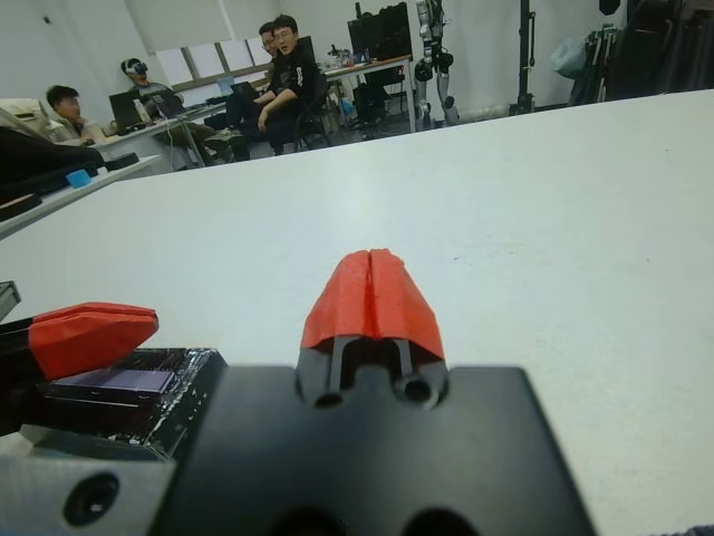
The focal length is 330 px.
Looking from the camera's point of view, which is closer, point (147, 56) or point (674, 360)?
point (674, 360)

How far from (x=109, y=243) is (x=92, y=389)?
0.376 m

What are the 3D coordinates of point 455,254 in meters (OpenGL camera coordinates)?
(0.067, 0.027, -0.254)

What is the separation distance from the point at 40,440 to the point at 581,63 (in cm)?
316.0

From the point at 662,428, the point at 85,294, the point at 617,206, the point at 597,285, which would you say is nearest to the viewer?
the point at 662,428

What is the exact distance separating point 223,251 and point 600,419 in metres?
0.344

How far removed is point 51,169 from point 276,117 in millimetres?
1831

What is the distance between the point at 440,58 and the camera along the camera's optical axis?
250.2 cm

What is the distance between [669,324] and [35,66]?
3973 millimetres

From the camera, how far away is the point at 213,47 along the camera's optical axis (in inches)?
142.90

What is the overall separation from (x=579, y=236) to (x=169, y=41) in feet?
15.258

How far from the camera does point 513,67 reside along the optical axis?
2.713 m

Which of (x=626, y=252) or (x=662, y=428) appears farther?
(x=626, y=252)

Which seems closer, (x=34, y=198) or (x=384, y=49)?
(x=34, y=198)

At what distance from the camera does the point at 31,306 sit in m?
0.345

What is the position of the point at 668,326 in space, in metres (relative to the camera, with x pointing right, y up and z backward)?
(0.147, -0.018, -0.160)

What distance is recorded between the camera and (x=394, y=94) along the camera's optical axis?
330.4 cm

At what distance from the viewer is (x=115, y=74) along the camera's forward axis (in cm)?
303.8

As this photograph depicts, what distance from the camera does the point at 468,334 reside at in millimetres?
183

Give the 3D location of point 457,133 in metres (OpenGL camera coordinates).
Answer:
(0.153, 0.265, -0.567)

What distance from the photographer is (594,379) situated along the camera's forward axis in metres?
0.146

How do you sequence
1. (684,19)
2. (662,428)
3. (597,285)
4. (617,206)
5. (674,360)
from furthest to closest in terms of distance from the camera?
(684,19) > (617,206) > (597,285) > (674,360) > (662,428)

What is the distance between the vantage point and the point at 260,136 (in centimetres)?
263.2
